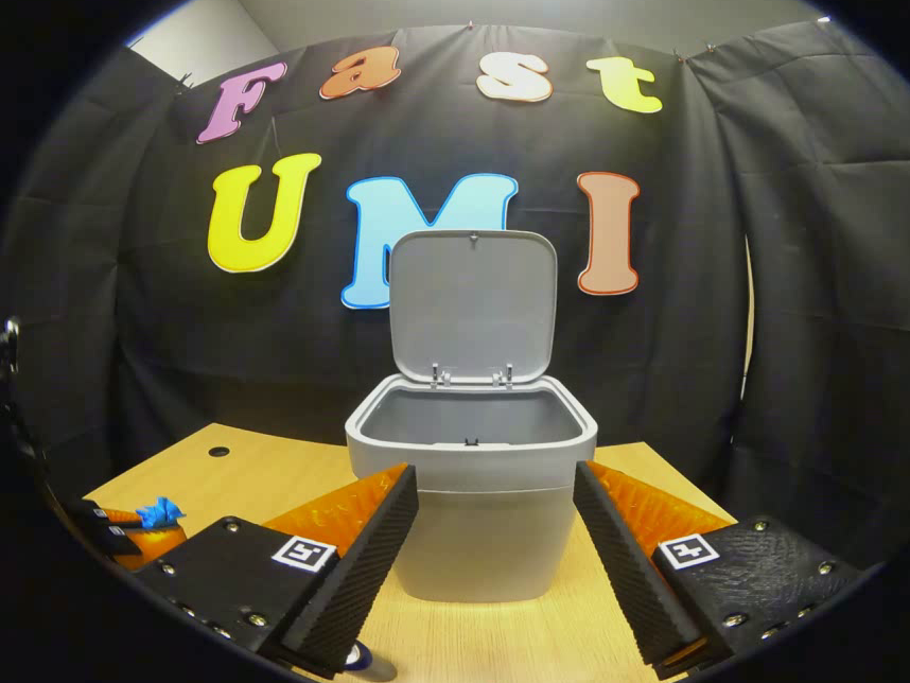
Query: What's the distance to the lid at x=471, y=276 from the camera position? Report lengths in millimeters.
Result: I'd say 380mm.
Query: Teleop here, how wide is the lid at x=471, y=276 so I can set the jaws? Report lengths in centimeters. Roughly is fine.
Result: Somewhere near 19cm.
